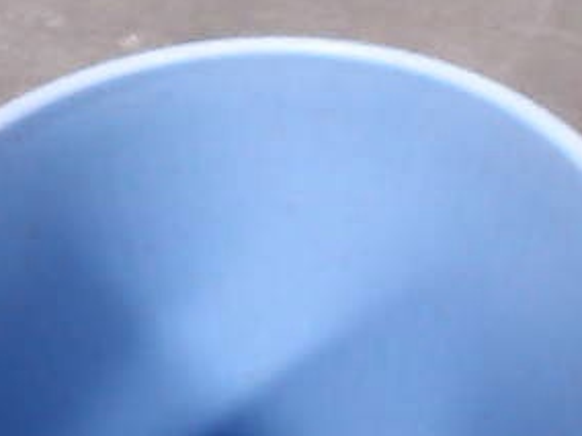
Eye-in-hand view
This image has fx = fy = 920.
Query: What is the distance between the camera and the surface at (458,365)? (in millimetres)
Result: 133 mm
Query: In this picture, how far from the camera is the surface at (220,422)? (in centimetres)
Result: 15.3 cm
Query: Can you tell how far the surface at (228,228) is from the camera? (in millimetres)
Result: 135 mm
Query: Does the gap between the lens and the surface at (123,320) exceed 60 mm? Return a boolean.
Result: true
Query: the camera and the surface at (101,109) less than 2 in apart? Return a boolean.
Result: false
